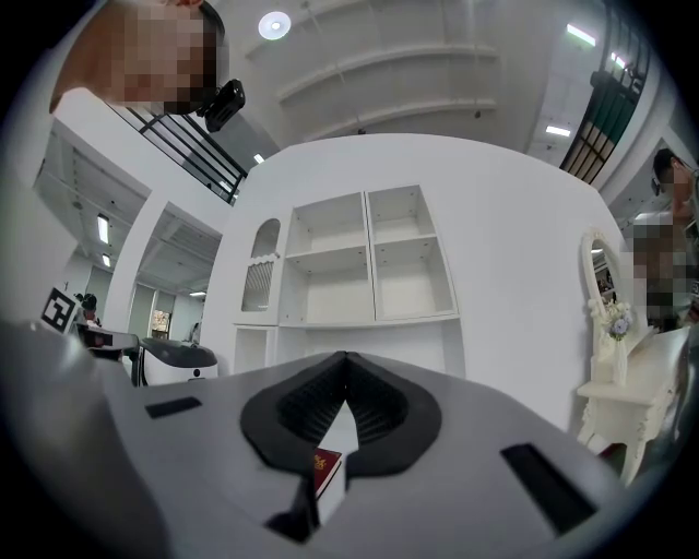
Query: What's the camera's distance to pixel x=280, y=140? No need to be exact.
Result: 300 centimetres.
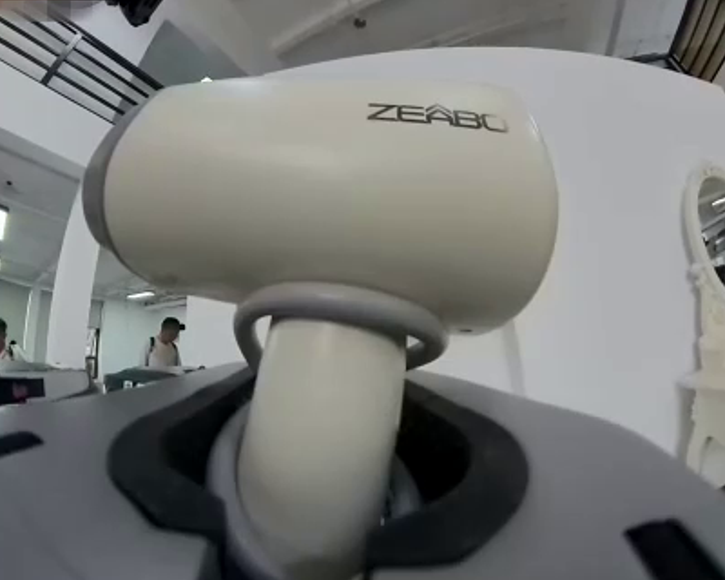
Query: What's the camera's distance to pixel x=332, y=365? No need to be exact.
Result: 7 centimetres.
